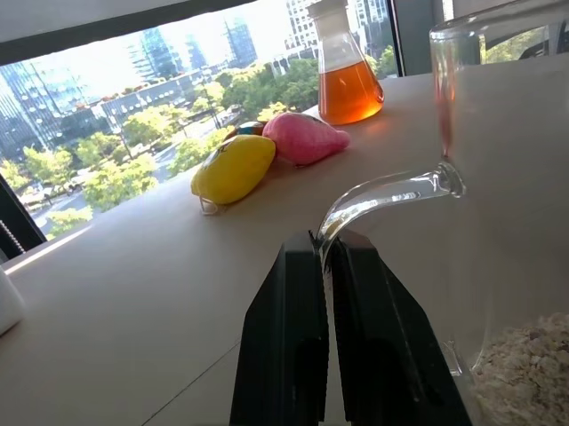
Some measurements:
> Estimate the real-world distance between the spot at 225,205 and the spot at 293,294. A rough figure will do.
309 mm
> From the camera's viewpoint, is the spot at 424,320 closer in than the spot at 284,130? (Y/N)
Y
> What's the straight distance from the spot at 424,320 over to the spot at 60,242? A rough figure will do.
490 mm
